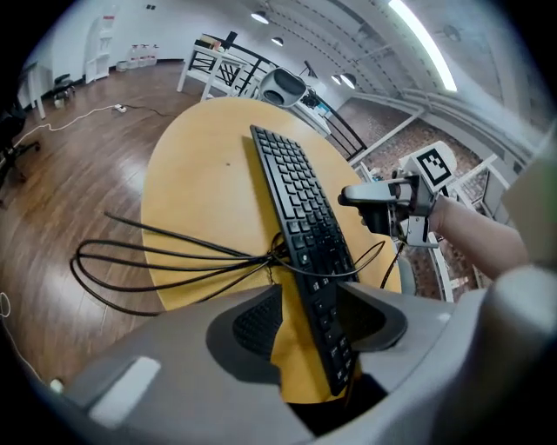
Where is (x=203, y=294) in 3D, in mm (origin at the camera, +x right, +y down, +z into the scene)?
(-69, 62, 93)

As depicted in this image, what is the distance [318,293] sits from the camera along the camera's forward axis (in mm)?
143

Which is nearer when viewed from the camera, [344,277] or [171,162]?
[171,162]

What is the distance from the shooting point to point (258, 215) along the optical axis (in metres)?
0.166

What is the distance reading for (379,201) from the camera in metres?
0.175

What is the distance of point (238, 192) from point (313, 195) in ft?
0.417

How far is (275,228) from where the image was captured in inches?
6.82

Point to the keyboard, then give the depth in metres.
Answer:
(300,208), 0.185 metres

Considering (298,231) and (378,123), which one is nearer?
(298,231)

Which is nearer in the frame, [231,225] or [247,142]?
[231,225]

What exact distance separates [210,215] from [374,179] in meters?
1.797

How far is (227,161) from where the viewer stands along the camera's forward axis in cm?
17.2

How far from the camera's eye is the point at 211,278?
0.103 meters

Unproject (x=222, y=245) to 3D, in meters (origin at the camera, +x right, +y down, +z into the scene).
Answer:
(-0.061, 0.024, 0.122)

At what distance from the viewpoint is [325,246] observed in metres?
0.183

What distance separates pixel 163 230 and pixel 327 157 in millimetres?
592

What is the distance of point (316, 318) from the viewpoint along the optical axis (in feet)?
0.422

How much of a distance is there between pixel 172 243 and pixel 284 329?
0.140 meters
